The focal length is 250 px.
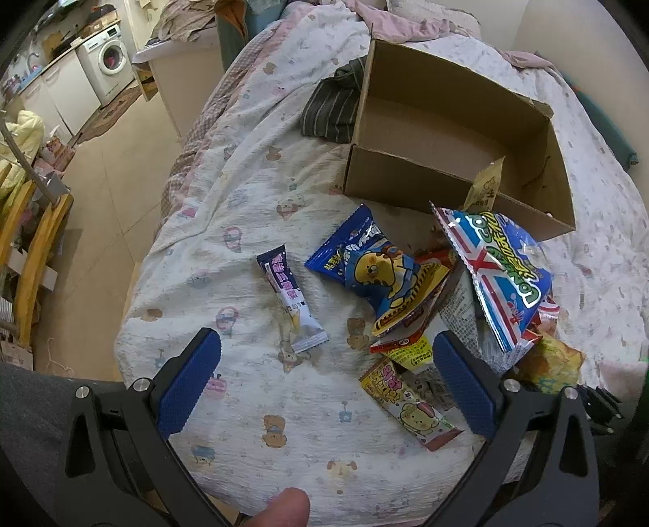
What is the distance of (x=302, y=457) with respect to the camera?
14.6cm

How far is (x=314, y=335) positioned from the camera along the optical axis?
0.617 feet

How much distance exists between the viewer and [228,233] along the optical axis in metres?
0.23

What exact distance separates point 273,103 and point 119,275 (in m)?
0.85

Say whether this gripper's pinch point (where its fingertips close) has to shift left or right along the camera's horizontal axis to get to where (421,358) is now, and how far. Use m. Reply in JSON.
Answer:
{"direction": "right", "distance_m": 0.062}

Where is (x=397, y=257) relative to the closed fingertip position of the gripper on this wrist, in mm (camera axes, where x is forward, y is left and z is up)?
(41, -50, 37)

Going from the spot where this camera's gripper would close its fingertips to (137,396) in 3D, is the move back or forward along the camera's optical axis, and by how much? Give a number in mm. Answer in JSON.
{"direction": "back", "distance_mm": 77}

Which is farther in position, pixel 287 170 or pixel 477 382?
pixel 287 170

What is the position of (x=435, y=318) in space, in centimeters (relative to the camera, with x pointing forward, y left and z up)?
(15.4, -7.3, -3.9)

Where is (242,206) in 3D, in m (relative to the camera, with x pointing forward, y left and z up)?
(0.247, 0.087, 0.056)

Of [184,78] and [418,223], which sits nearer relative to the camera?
[418,223]

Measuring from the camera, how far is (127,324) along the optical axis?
0.545ft

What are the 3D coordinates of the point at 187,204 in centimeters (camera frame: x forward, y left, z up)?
(26.8, 17.1, 6.9)

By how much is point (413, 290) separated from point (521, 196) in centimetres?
28.2

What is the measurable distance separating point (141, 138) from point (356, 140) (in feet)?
4.83

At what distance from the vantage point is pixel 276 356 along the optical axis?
0.19 metres

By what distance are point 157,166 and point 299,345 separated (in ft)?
3.79

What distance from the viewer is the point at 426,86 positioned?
255mm

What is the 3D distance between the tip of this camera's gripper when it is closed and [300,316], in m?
0.06

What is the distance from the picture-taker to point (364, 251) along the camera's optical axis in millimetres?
185

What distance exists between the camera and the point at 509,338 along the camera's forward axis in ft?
0.37

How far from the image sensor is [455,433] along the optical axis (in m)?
0.14

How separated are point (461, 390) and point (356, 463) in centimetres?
12.9

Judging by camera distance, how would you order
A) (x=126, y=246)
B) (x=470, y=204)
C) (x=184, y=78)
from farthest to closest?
(x=126, y=246) → (x=184, y=78) → (x=470, y=204)

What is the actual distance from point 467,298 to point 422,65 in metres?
0.28

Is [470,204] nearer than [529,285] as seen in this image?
No

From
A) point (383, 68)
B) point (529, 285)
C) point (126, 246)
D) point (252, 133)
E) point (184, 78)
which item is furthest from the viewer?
point (126, 246)
